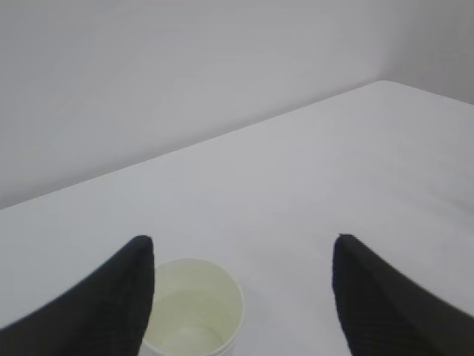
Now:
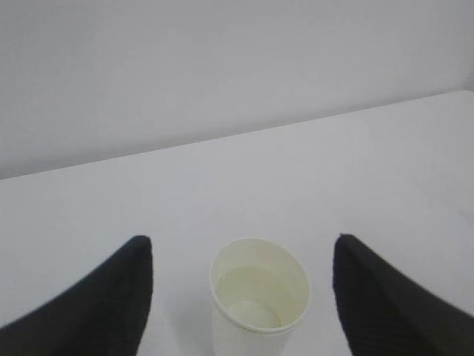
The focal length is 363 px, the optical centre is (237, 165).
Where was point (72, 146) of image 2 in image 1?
out of view
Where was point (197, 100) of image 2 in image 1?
[115, 124]
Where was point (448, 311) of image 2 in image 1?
on the gripper
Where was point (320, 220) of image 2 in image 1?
[259, 226]
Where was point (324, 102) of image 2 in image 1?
[251, 109]
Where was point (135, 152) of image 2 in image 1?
[55, 189]
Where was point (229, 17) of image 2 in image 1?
[133, 34]
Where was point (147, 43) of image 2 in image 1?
[45, 70]
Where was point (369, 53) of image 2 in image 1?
[284, 56]
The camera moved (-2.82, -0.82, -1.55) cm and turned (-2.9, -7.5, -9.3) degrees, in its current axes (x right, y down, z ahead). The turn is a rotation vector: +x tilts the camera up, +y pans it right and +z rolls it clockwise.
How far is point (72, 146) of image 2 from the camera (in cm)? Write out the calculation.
Same point in image 1: out of view, so can't triangulate
Depth: about 47.2 cm
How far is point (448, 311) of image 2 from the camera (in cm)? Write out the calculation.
Same point in image 1: it moves with the camera, so can't triangulate
Depth: about 7.5 cm
